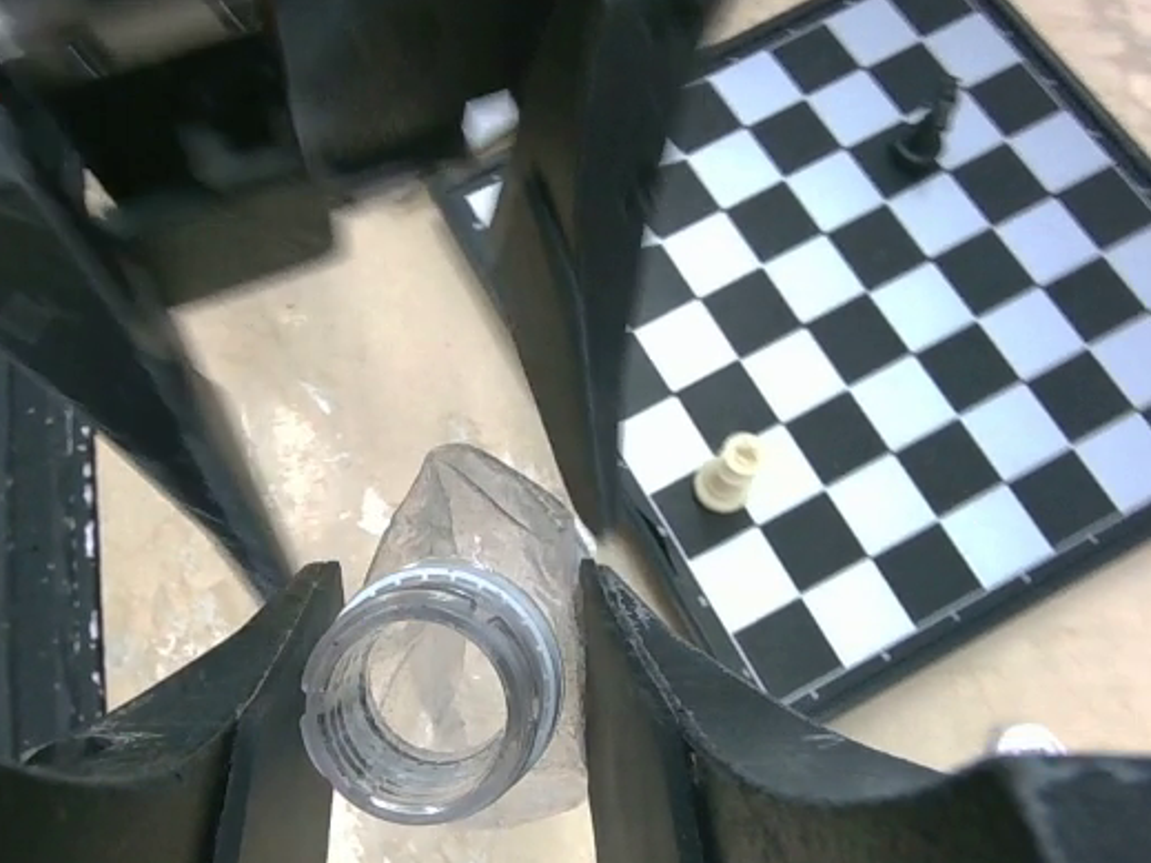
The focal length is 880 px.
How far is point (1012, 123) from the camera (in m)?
0.43
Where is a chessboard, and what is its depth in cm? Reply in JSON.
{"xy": [934, 344], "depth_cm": 40.5}
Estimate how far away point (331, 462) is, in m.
0.43
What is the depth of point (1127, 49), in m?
0.46
